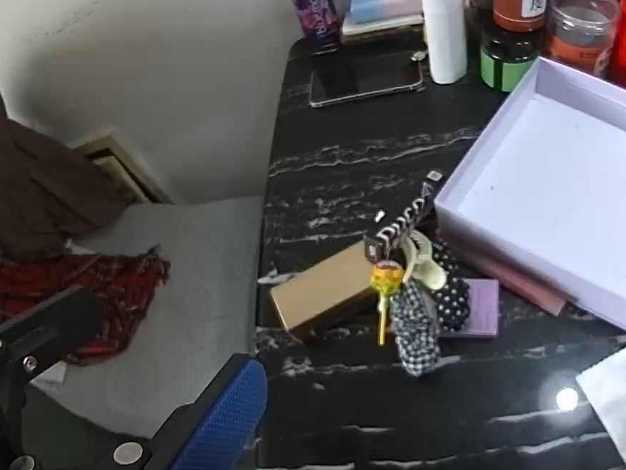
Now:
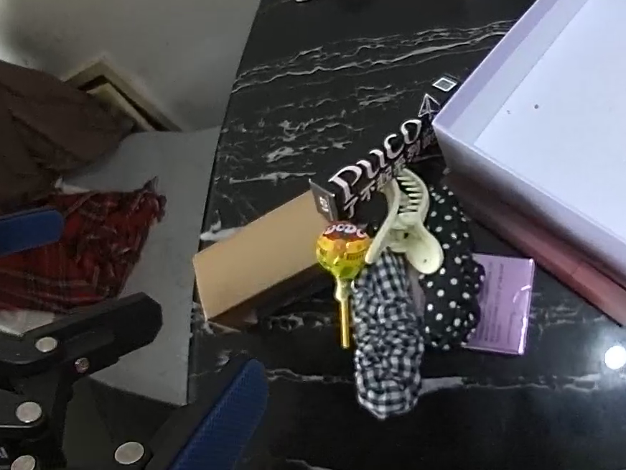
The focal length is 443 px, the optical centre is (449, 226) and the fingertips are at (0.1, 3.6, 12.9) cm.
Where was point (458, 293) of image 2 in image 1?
[456, 298]
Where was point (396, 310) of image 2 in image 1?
[420, 311]
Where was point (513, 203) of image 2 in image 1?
[484, 247]
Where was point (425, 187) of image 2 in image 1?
[428, 240]
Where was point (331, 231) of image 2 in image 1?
[381, 265]
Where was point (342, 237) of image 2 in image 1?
[389, 268]
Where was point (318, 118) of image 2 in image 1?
[344, 198]
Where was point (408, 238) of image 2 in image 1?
[423, 269]
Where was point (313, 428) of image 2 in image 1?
[360, 401]
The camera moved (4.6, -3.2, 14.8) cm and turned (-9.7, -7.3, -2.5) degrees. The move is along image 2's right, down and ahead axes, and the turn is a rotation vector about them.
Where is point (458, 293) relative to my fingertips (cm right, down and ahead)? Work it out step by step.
Same point in image 1: (456, 298)
Lens distortion: small
Corrected for the turn = (456, 298) rotated by (9.7, 7.3, 2.5) degrees = (511, 224)
Shift in y = 224 - 293 = -69 px
Pixels from centre = 224 - 226 = -2 px
Depth = (focal length * move down - pixels from centre * move ahead) / shift = (443 * (-3.2) - (-2) * 14.8) / (-69) = (-1417.6 - (-29.6)) / (-69) = -1388 / (-69) = 20.1 cm
Right of the camera = (x - centre x) * depth / focal length = (458 - 449) * 20.1 / 443 = 0.4 cm
Down from the camera = (y - centre y) * depth / focal length = (293 - 226) * 20.1 / 443 = 3.0 cm
Offset = (right, down, depth) - fingertips = (0.4, 3.0, 20.1) - (0.1, 3.6, 12.9) = (0.3, -0.6, 7.2) cm
Between the fingers? no
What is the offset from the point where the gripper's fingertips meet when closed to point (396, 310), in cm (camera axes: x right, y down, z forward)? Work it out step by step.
Same point in image 1: (420, 311)
Lens distortion: small
Corrected for the turn = (420, 311) rotated by (9.7, 7.3, 2.5) degrees = (475, 235)
Shift in x = 475 - 396 = 79 px
Pixels from centre = 475 - 449 = 26 px
Depth = (focal length * move right - pixels from centre * move ahead) / shift = (443 * 4.6 - 26 * 14.8) / 79 = (2037.8 - 384.8) / 79 = 1653 / 79 = 20.9 cm
Right of the camera = (x - centre x) * depth / focal length = (396 - 449) * 20.9 / 443 = -2.5 cm
Down from the camera = (y - centre y) * depth / focal length = (310 - 226) * 20.9 / 443 = 4.0 cm
Offset = (right, down, depth) - fingertips = (-2.5, 4.0, 20.9) - (0.1, 3.6, 12.9) = (-2.6, 0.4, 8.0) cm
Between the fingers? no
